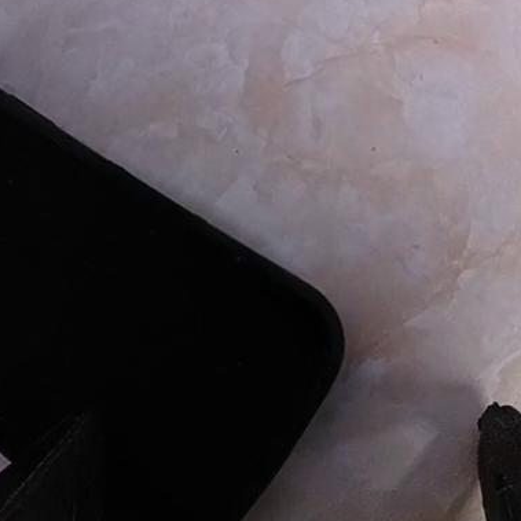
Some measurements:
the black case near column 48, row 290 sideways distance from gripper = Left 2in
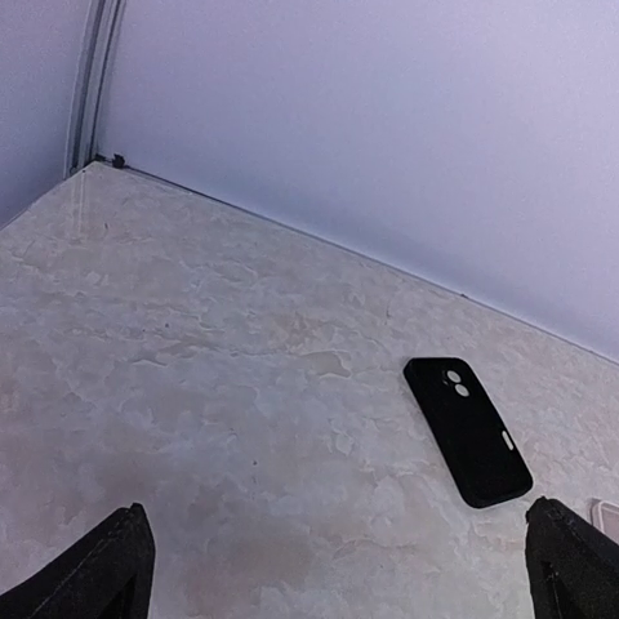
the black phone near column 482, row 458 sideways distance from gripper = Right 5in
